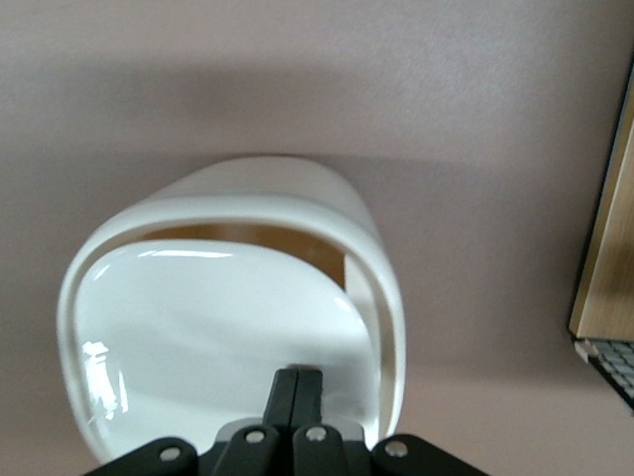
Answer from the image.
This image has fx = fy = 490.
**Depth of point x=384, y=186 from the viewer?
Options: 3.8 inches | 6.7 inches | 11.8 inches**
11.8 inches

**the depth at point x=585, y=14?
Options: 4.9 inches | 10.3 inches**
10.3 inches

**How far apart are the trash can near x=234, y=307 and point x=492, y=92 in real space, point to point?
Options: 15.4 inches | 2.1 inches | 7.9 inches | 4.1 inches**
7.9 inches

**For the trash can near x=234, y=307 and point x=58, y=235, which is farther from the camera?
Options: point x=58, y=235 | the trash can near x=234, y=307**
point x=58, y=235

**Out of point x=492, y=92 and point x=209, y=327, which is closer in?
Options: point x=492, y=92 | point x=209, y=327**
point x=209, y=327

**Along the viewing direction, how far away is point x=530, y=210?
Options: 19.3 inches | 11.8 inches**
11.8 inches

